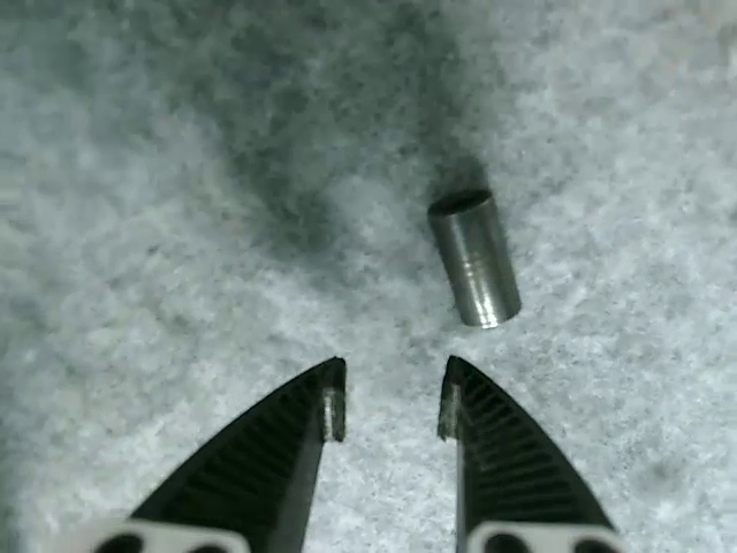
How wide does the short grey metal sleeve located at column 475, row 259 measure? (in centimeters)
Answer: 1.7cm
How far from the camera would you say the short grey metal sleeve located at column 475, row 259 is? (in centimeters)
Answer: 13.5cm
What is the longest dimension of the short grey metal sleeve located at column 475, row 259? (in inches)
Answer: 1.5in
